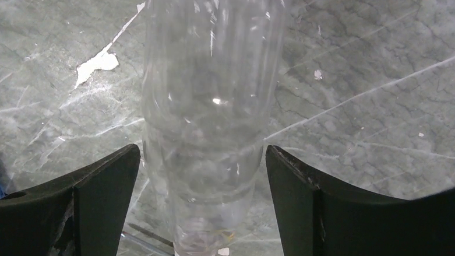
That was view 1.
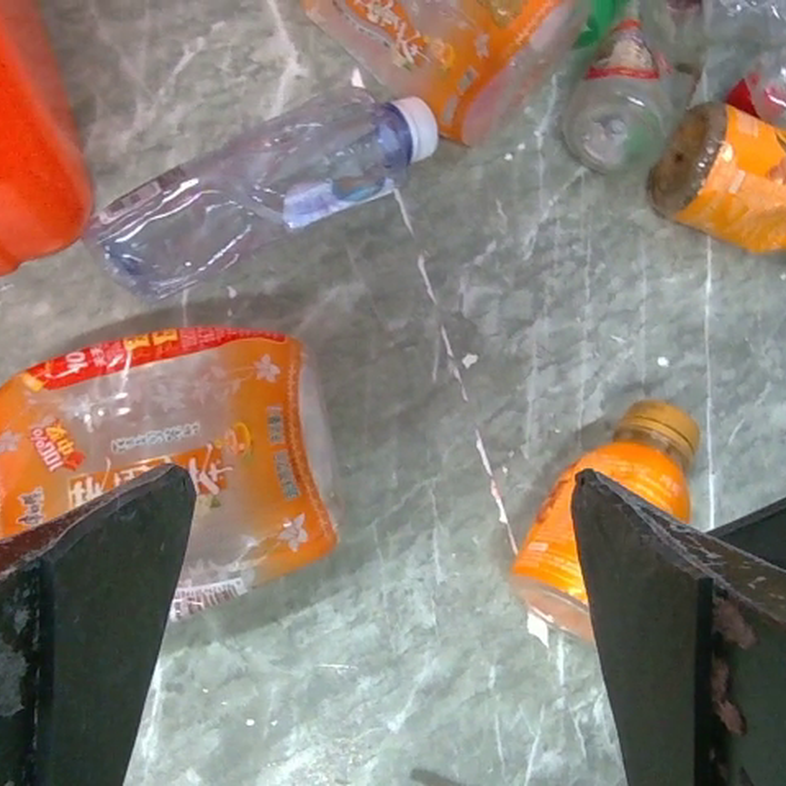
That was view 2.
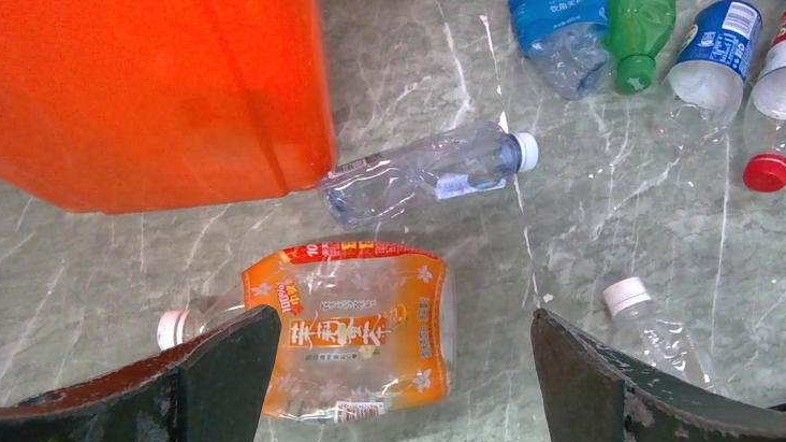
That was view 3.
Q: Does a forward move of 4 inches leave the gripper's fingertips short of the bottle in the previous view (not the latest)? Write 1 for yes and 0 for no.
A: 1
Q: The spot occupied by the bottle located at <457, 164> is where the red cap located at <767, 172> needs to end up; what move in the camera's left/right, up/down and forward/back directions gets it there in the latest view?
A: Left 10.2 inches; up 0.1 inches; back 0.8 inches.
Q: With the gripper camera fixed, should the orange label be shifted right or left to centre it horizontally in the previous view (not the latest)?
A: Left.
